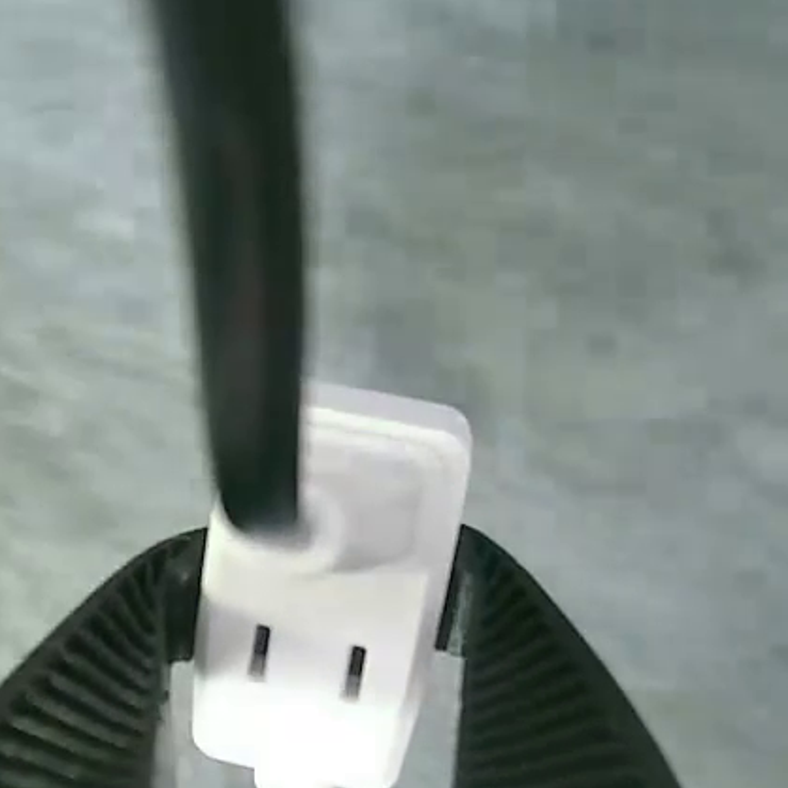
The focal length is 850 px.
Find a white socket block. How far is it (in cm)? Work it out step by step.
Position in the image: (317, 624)
Endpoints: (204, 570), (438, 619)
Apparent size = √((438 − 204)² + (619 − 570)²) = 239 px
Physical size ≈ 3.2 cm
Distance from the camera = focal length × physical size ÷ apparent size = 850 × 3.2 ÷ 239 = 11.4 cm
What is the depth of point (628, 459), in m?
0.16
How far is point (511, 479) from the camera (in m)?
0.17
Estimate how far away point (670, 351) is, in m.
0.15
